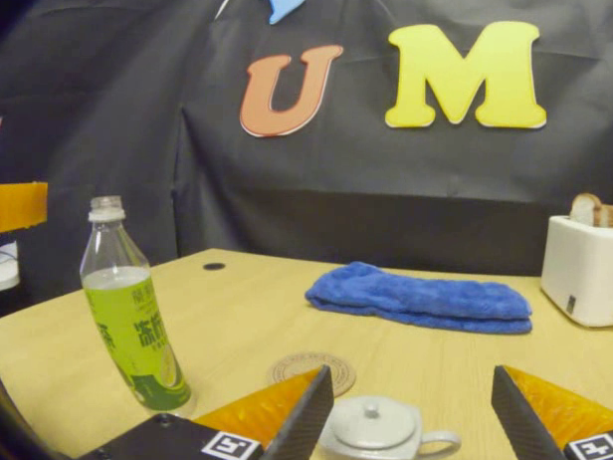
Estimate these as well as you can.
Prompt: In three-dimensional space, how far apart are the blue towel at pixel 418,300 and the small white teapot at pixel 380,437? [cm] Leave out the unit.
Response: 31.7

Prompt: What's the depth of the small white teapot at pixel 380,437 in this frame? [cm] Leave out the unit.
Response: 13.8

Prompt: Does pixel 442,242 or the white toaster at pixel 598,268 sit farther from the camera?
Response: pixel 442,242

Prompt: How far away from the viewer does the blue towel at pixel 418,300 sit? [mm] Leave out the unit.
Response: 428

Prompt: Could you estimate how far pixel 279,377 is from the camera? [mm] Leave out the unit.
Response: 302

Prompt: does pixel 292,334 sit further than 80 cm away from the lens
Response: No.

